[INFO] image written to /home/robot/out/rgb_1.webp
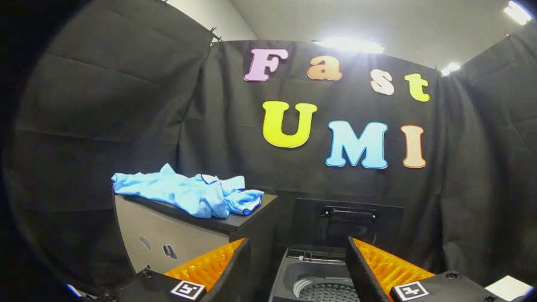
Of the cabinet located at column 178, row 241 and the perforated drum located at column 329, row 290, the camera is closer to the cabinet.
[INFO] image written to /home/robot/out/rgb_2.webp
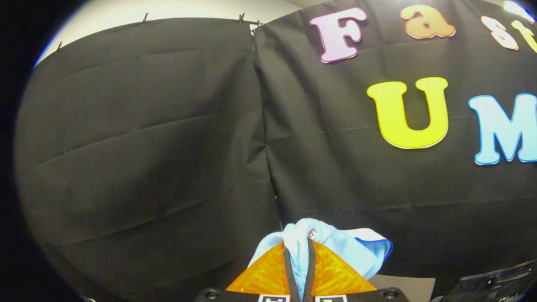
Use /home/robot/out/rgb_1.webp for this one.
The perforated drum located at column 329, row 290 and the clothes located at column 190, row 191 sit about 52cm from each other.
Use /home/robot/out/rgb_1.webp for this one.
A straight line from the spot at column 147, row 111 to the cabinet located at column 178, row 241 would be 85cm long.
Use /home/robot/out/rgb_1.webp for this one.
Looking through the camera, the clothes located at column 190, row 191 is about 40cm away.
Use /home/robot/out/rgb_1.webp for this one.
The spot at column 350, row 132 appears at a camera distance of 106cm.
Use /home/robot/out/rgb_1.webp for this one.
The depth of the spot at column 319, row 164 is 107cm.
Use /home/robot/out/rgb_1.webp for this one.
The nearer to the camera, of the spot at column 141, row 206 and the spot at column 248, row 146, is the spot at column 141, row 206.
